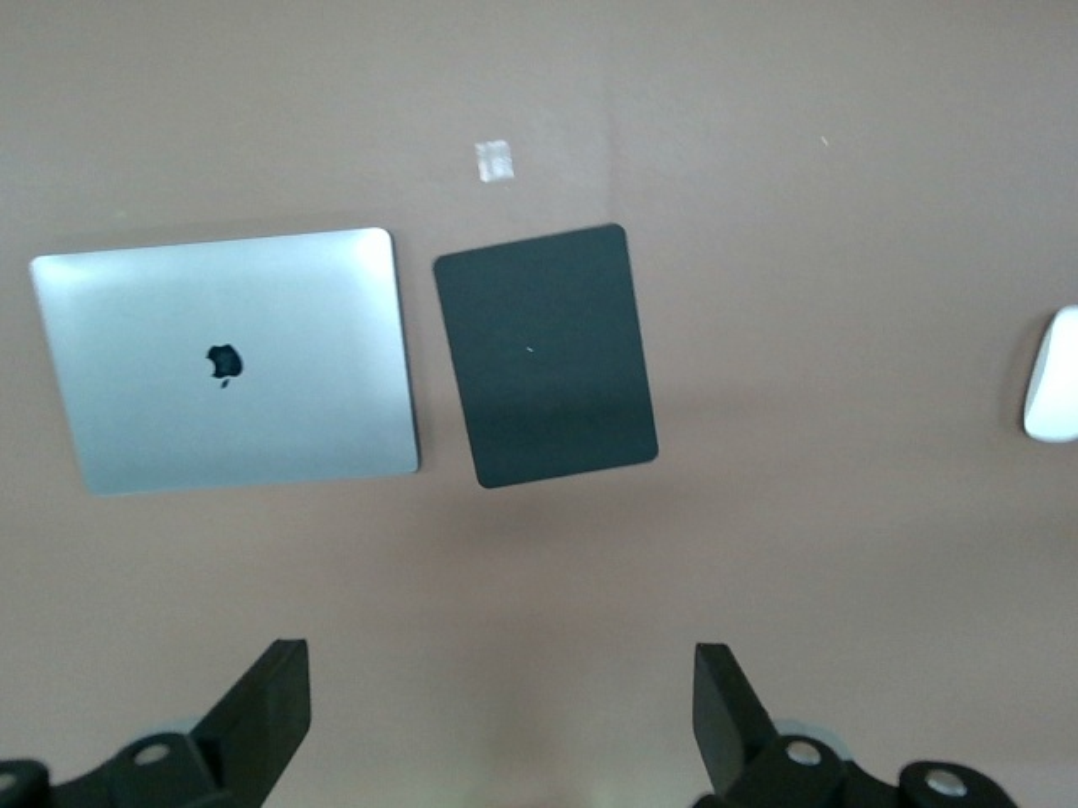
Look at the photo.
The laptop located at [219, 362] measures 211 mm across.
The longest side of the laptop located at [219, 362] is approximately 305 mm.
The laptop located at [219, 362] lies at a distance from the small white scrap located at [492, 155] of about 288 mm.
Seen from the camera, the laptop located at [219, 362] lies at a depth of 553 mm.
